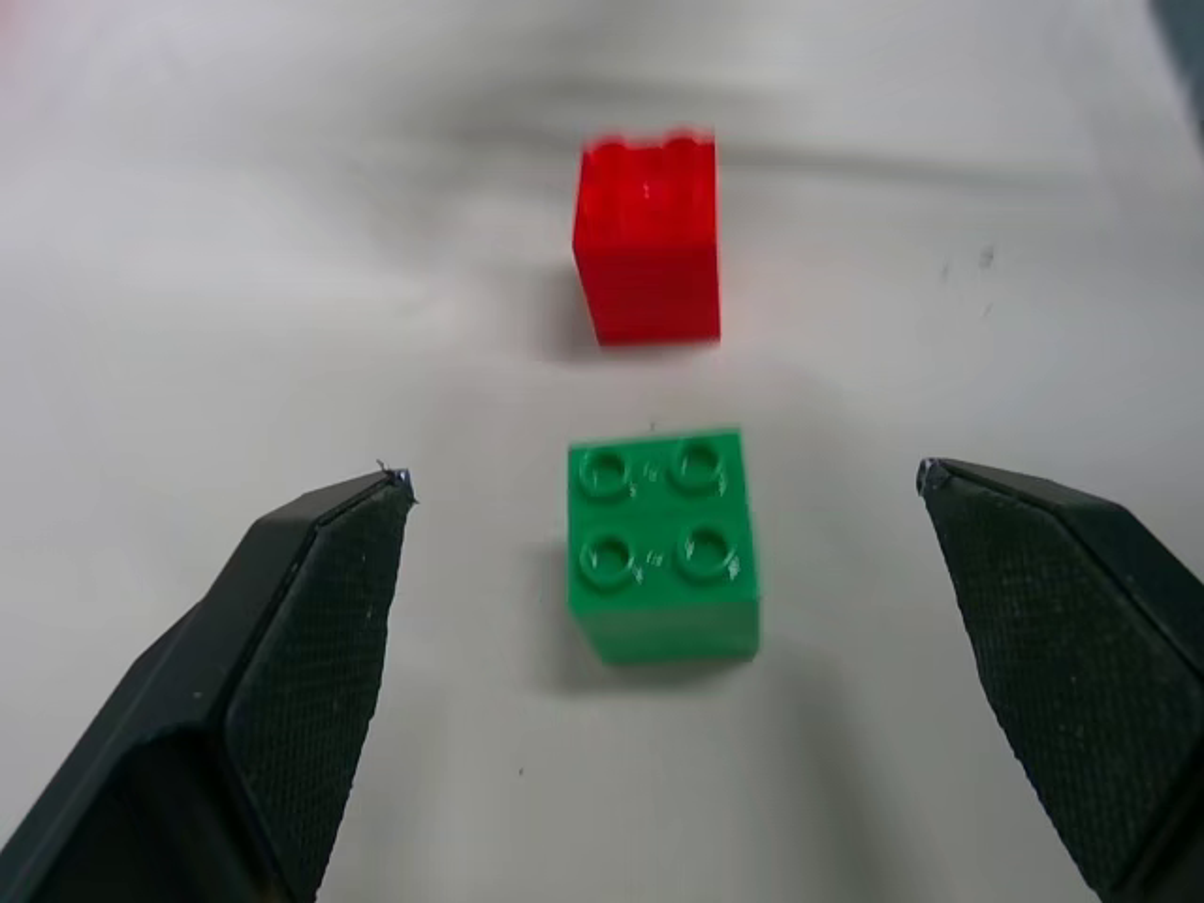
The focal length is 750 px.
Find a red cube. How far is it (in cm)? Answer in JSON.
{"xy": [646, 243], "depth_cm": 14.5}
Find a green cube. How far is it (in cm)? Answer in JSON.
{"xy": [663, 555], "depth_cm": 11.3}
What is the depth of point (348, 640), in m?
0.078
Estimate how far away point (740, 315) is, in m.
0.174
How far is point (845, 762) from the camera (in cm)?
12.1
